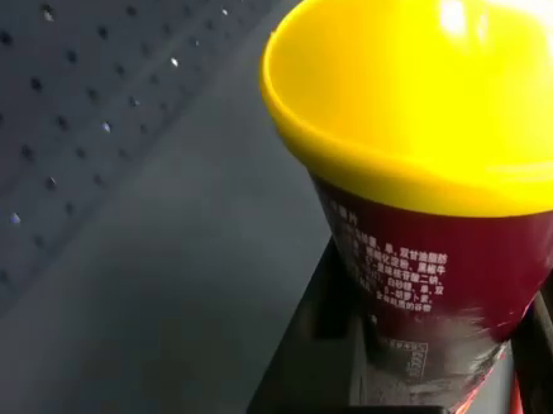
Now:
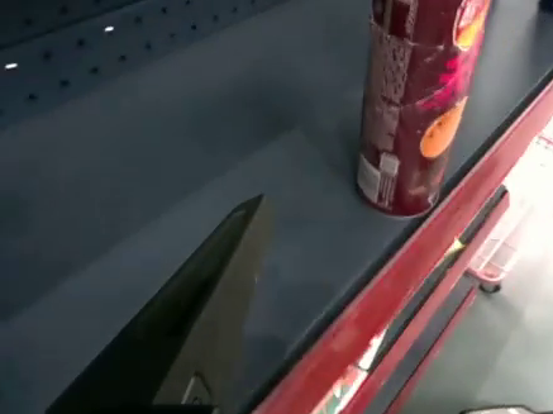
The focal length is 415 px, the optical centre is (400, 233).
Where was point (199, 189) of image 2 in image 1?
out of view
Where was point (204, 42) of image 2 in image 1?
[89, 231]
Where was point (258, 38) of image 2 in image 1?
[170, 195]
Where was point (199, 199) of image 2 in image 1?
out of view
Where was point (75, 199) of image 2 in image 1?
out of view
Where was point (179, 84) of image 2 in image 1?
[82, 330]
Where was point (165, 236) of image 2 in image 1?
out of view
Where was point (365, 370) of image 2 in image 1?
out of view
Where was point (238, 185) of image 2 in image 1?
out of view
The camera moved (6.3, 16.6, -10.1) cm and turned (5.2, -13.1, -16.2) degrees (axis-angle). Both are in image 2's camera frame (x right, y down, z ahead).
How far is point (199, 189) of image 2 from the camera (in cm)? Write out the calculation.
Same point in image 1: out of view, so can't triangulate
Depth: about 30.4 cm
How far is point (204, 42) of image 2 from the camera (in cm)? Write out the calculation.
Same point in image 1: (89, 231)
Lens distortion: small
Without the rotation = (89, 231) rotated by (-5.2, 13.1, 16.2) degrees = (223, 203)
Parallax in y = 203 - 42 = 161 px
Pixels from centre = 203 - 233 = -30 px
Depth = (focal length * move down - pixels from centre * move ahead) / parallax = (415 * 16.6 - (-30) * (-10.1)) / 161 = (6889 - 303) / 161 = 6586 / 161 = 40.9 cm
